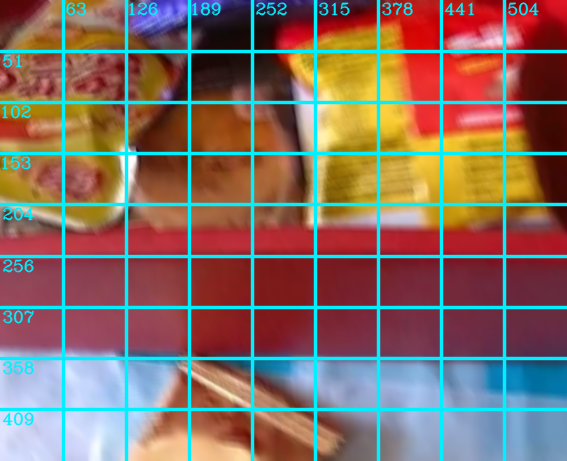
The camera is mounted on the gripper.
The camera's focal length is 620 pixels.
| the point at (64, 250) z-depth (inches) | 4.8 |
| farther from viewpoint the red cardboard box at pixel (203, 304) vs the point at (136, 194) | point at (136, 194) |
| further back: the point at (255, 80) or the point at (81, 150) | point at (255, 80) |
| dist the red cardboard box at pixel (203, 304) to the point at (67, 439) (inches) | 2.8 |
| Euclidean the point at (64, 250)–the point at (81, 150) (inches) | 2.2 |
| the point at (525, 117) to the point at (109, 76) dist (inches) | 4.8 |
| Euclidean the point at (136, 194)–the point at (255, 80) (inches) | 2.3 |
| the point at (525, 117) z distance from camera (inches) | 5.8 |
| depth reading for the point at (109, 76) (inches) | 7.3 |
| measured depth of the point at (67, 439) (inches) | 6.8 |
